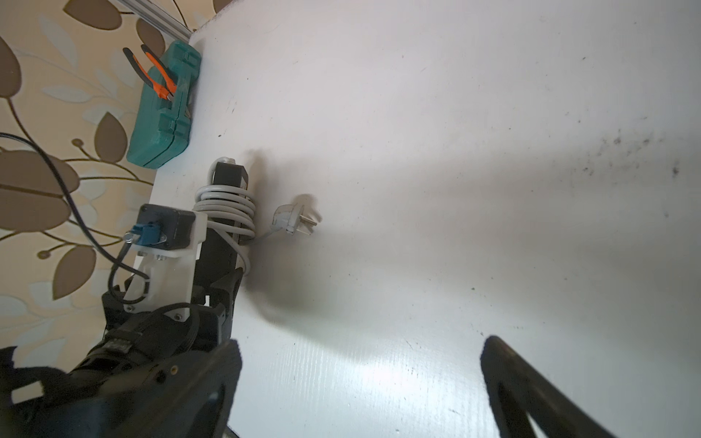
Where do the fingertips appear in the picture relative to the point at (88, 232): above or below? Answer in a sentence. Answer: In the picture, the fingertips are below the point at (88, 232).
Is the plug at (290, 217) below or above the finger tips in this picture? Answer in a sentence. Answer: In the picture, the plug at (290, 217) is above the finger tips.
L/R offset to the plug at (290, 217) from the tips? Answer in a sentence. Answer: To line the gripper up with the plug at (290, 217), it needs to move 7.4 centimetres to the left.
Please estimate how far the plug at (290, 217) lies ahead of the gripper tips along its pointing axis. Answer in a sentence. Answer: Projected onto the approach axis, the distance from the fingertips to the plug at (290, 217) comes to 18.2 centimetres.
